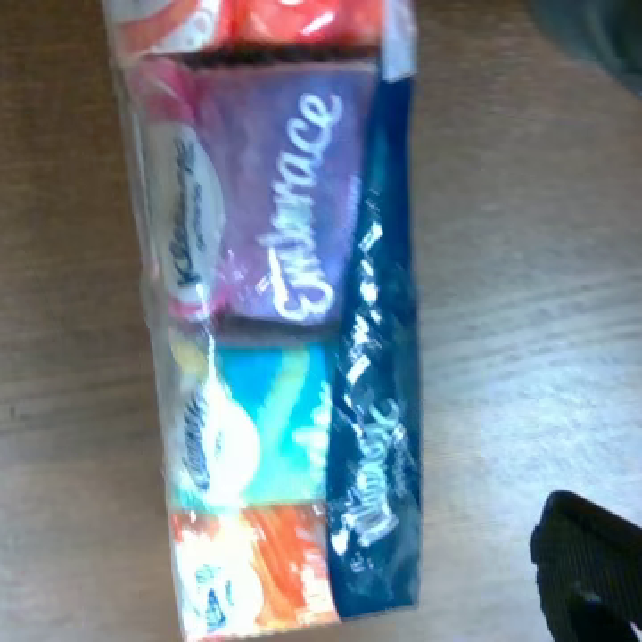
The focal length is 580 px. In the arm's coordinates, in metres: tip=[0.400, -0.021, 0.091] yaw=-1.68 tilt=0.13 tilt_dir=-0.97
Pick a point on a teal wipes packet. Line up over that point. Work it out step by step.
Teal wipes packet: pixel (255, 411)
Where the gripper would land: (234, 410)
Offset right in the image ≈ 0.005 m
Offset up in the image ≈ 0.000 m
Image right, in the arm's axes = (cos(yaw), sin(yaw)) = (cos(-1.68), sin(-1.68)) = (-0.109, -0.994)
Image up, in the arm's axes = (-sin(yaw), cos(yaw)) = (0.994, -0.109)
Move = offset right · image right + offset up · image up = 0.005 · (-0.109, -0.994) + 0.000 · (0.994, -0.109) = (-0.001, -0.005) m
Target = tip + move = (0.400, -0.021) + (-0.001, -0.005) = (0.399, -0.026) m
Length of the move = √((-0.001)² + (-0.005)²) = 0.005 m
Lined up before the move (within 0.02 m)? 0.005 < 0.02, so yes
